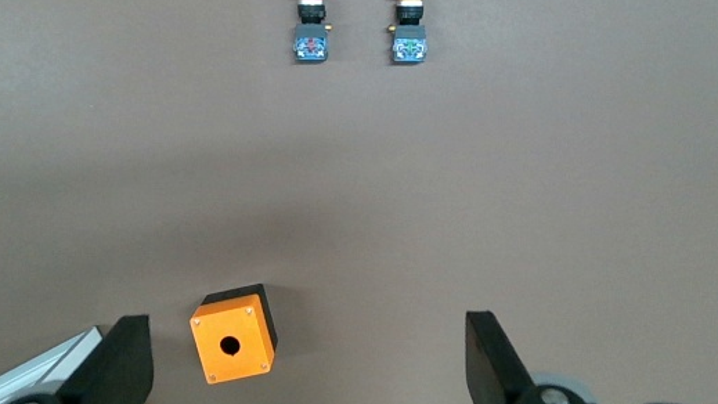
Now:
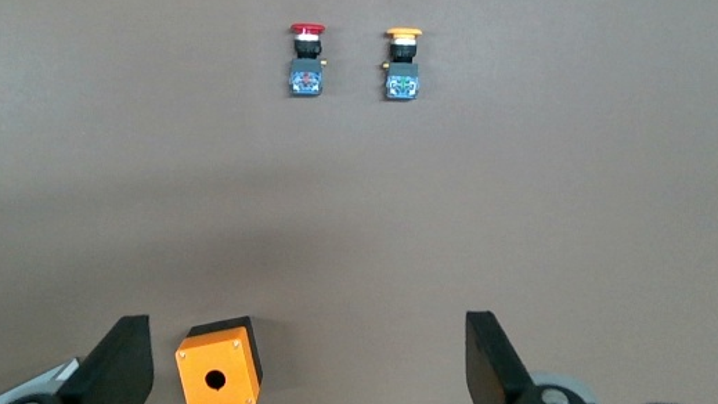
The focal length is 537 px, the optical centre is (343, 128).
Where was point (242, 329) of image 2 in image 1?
[255, 297]
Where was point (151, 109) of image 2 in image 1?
[157, 81]
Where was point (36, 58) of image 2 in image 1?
[41, 33]
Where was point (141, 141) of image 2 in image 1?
[149, 113]
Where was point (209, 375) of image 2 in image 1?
[224, 341]
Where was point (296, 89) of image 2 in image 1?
[301, 55]
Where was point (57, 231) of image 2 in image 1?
[71, 204]
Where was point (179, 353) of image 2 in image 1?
[193, 320]
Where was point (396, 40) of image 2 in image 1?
[402, 2]
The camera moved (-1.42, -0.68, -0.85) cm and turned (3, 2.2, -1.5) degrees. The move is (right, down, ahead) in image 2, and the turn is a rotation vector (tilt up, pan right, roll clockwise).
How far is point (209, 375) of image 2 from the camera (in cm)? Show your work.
Match in image 1: (224, 341)
Lens distortion: small
Without the rotation = (224, 341) rotated by (-3, -2.2, 1.5) degrees = (193, 373)
Parallax in x = 193 - 209 = -16 px
Pixels from centre = 193 - 343 = -150 px
Depth = (focal length · move right - pixels from centre · move ahead) / parallax = (537 · (-1.42) - (-150) · (-0.85)) / (-16) = (-762.54 - 127.5) / (-16) = -890.04 / (-16) = 55.6 cm
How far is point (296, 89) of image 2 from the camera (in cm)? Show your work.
Match in image 1: (301, 55)
Lens distortion: small
Without the rotation = (301, 55) rotated by (-3, -2.2, 1.5) degrees = (282, 82)
Parallax in x = 282 - 296 = -14 px
Pixels from centre = 282 - 343 = -61 px
Depth = (focal length · move right - pixels from centre · move ahead) / parallax = (537 · (-1.42) - (-61) · (-0.85)) / (-14) = (-762.54 - 51.85) / (-14) = -814.39 / (-14) = 58.2 cm
